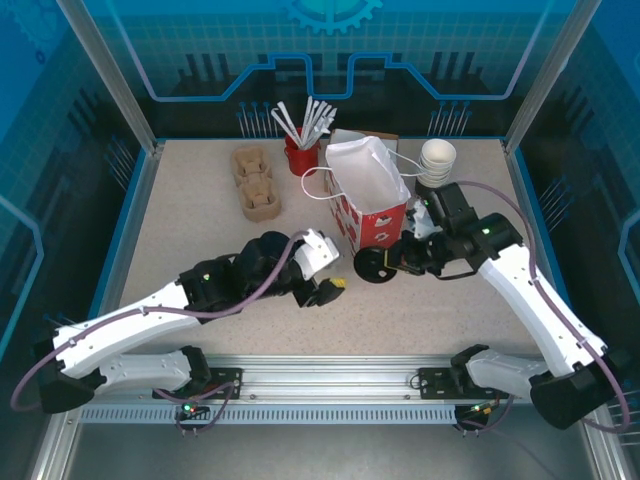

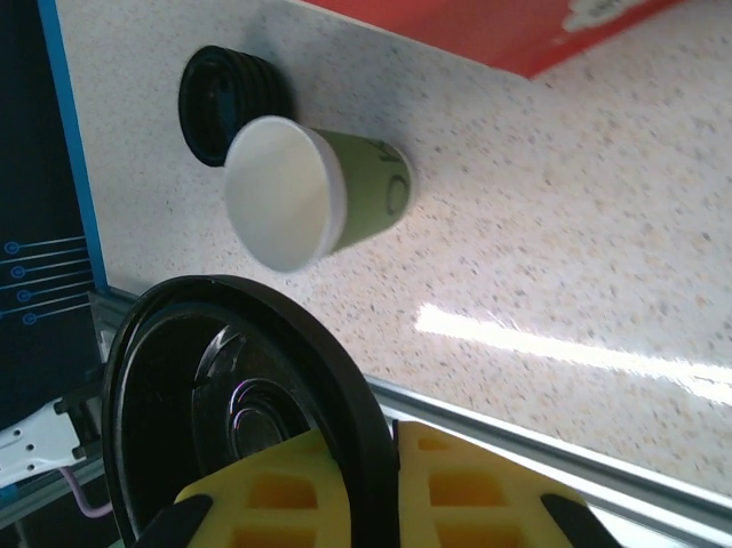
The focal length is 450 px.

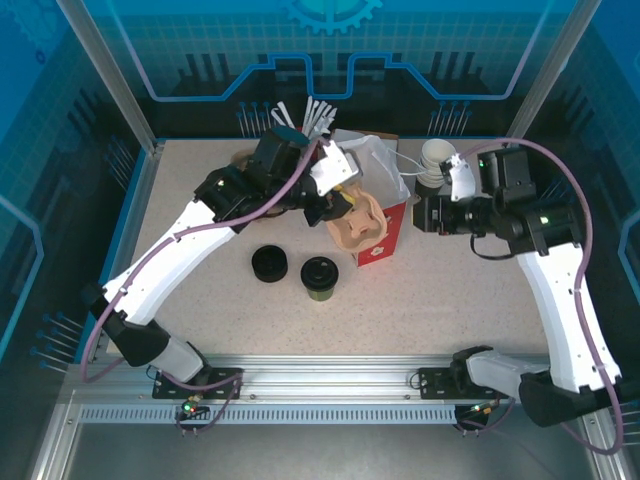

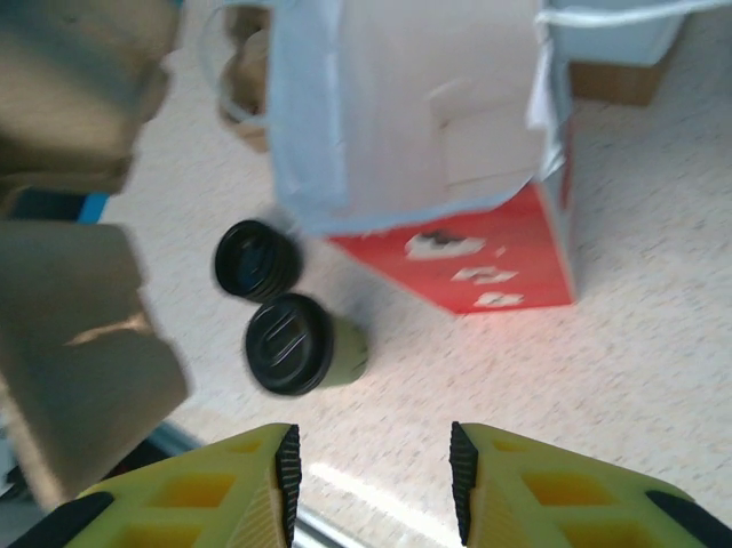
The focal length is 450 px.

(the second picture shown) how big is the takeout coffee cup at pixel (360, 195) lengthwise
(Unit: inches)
4.4 inches

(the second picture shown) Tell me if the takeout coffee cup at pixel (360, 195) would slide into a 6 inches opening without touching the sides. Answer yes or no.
yes

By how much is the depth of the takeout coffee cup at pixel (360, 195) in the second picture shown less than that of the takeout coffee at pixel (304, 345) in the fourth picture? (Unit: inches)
4.1 inches

